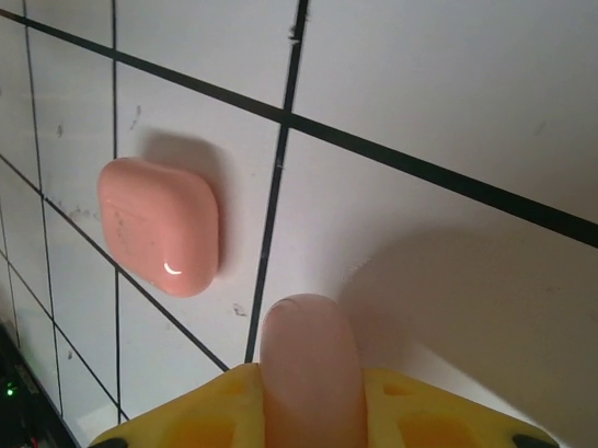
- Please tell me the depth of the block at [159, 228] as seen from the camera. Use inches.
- about 5.4 inches
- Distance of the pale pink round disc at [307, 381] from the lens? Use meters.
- about 0.078 meters
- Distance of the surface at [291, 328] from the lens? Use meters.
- about 0.087 meters
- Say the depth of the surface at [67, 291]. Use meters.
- about 0.280 meters
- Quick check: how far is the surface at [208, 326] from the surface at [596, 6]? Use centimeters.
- about 15.0 centimeters
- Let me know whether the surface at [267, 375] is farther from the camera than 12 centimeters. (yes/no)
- no
